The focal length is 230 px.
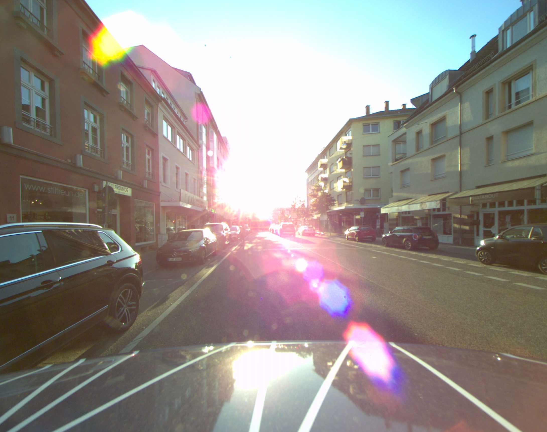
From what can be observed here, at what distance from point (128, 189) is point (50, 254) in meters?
10.4

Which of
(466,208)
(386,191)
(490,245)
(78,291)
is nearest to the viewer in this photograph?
(78,291)

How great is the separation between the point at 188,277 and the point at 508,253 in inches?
432

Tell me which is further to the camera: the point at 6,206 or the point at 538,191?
the point at 538,191

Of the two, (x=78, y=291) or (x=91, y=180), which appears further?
(x=91, y=180)

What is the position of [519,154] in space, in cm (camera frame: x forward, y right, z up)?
(1204, 1283, 319)

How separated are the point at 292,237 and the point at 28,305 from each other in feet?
78.7

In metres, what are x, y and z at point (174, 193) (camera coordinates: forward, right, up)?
(17.96, -7.67, 1.74)

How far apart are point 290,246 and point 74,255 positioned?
1381cm

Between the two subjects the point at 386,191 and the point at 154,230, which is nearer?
the point at 154,230

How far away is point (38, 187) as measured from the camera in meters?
7.69

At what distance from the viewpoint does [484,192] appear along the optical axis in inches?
545

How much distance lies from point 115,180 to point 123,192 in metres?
0.68

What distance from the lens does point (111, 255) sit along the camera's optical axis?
3.55 metres

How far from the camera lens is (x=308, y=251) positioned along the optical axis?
13.1m

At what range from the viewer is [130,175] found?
1191 centimetres

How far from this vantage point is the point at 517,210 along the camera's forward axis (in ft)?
39.5

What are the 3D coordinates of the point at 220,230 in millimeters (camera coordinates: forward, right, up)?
(16686, -3887, -1077)

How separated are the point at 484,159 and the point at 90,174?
20213mm

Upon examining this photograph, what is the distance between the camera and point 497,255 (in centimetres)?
812

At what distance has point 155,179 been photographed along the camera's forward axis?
1469 centimetres

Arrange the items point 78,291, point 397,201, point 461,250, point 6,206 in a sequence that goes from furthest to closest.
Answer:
point 397,201 → point 461,250 → point 6,206 → point 78,291

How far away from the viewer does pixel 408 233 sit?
1517cm
